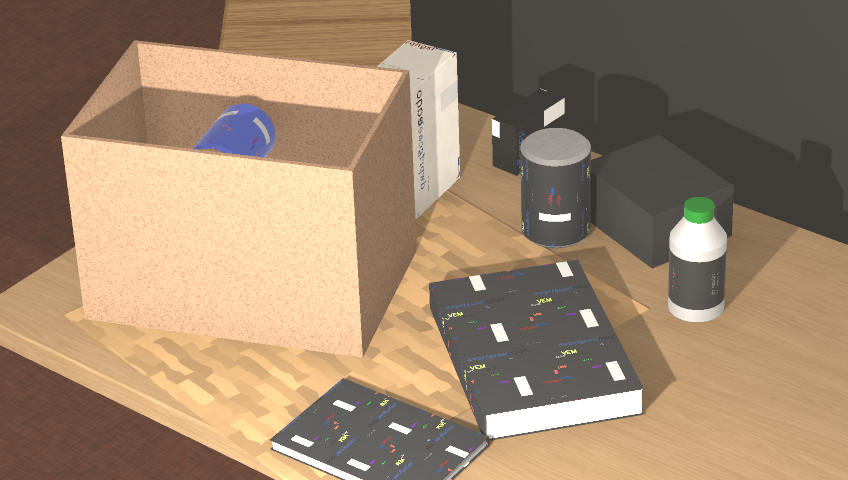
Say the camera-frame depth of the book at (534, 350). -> Approx. 8.1ft.
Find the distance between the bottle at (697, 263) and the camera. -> Approx. 8.3ft.
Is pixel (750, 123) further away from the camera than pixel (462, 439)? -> Yes.
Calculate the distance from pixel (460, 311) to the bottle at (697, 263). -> Approx. 0.8ft.
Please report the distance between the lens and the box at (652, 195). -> Approx. 8.7ft.
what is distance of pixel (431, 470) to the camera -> Approx. 7.7ft.
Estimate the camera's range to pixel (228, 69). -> Approx. 8.6ft.
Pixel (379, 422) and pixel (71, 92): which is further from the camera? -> Pixel (71, 92).
